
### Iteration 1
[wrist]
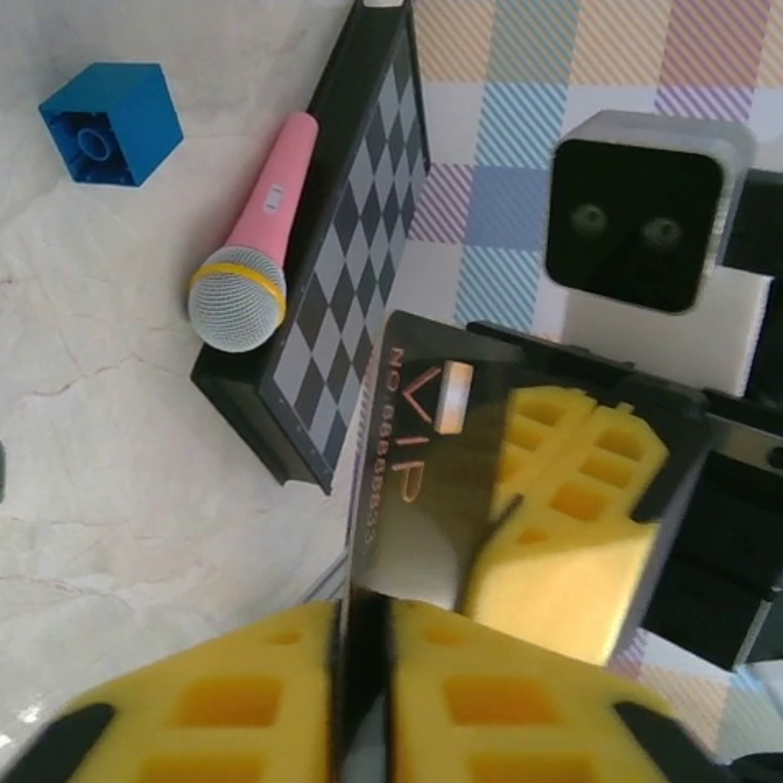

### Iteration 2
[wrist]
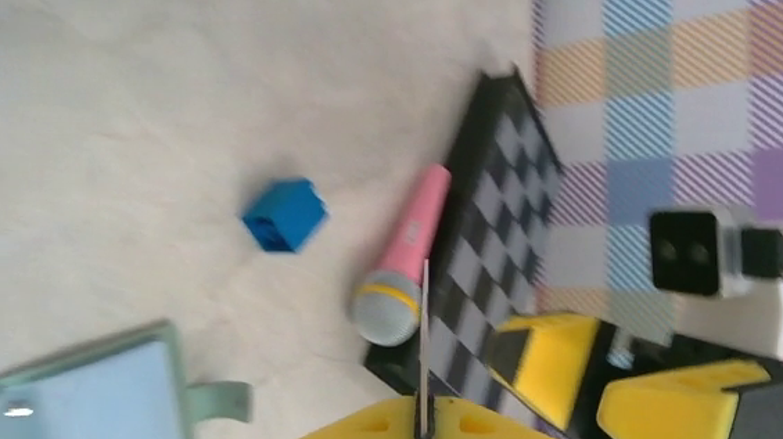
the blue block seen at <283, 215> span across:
5.2cm
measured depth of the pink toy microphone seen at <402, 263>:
43.0cm
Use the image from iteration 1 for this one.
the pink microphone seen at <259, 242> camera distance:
35.3cm
